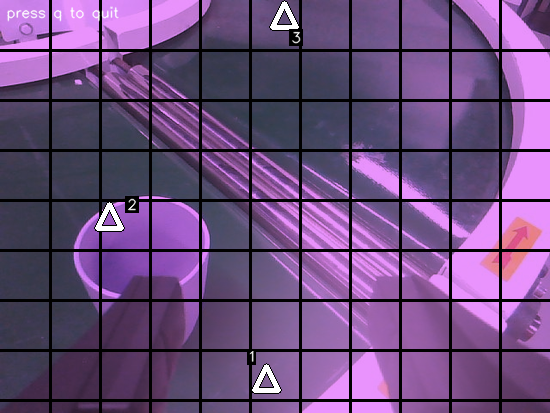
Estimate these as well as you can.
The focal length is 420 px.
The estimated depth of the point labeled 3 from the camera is 75.7 cm.
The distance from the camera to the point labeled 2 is 27.7 cm.
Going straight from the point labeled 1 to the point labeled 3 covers 63.2 cm.
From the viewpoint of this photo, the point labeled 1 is 31.1 cm away.
